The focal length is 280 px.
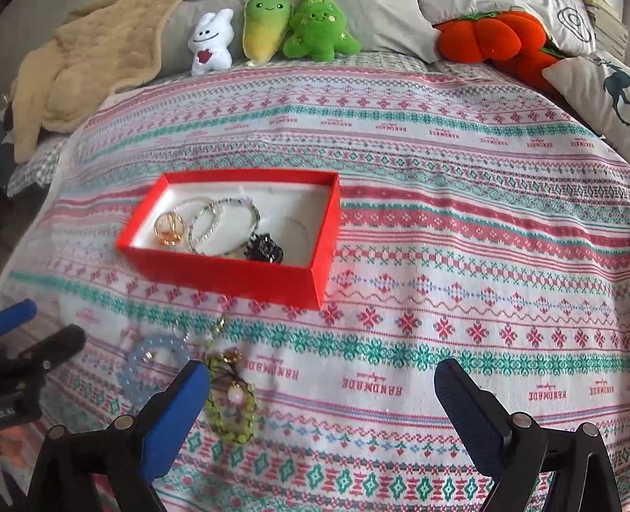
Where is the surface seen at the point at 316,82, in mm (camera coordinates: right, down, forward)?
(0, -270, 378)

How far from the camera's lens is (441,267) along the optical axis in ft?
0.69

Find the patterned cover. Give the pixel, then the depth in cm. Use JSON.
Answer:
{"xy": [458, 235], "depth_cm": 22.6}

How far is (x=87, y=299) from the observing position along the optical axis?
22.0 cm

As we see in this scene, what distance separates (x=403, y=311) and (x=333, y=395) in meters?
0.08

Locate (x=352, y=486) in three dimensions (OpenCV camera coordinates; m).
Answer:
(0.022, 0.139, 0.127)

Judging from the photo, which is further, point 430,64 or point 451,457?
point 430,64

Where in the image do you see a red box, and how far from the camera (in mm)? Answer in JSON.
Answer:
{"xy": [234, 276], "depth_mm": 192}

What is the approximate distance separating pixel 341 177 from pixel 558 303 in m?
0.24

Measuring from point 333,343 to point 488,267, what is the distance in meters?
0.15

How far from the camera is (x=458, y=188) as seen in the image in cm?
26.0

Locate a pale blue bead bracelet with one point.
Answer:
(145, 356)

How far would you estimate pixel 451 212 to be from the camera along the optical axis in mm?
239

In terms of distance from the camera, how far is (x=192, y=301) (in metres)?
0.22

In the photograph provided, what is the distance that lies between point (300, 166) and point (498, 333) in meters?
0.24

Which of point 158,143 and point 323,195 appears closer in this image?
point 323,195

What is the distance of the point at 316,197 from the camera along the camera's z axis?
220 mm

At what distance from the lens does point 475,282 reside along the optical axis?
0.665 feet

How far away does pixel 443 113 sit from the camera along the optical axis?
0.33m

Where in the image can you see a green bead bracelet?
(232, 405)

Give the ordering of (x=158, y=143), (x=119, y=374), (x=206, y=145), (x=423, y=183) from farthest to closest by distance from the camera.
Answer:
(x=158, y=143) → (x=206, y=145) → (x=423, y=183) → (x=119, y=374)
